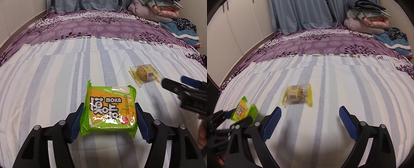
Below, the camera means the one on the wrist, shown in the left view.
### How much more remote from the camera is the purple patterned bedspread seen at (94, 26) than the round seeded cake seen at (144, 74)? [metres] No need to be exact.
0.37

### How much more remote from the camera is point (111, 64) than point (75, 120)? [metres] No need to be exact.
0.16

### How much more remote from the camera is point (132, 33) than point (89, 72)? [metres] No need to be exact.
0.32

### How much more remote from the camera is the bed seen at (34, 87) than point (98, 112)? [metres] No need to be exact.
0.07

